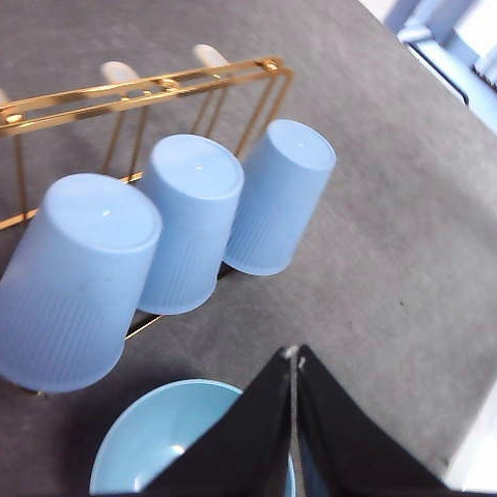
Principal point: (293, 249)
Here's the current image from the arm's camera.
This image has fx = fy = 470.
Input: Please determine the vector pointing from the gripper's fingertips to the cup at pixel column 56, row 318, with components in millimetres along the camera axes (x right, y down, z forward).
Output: (-124, 6, 121)
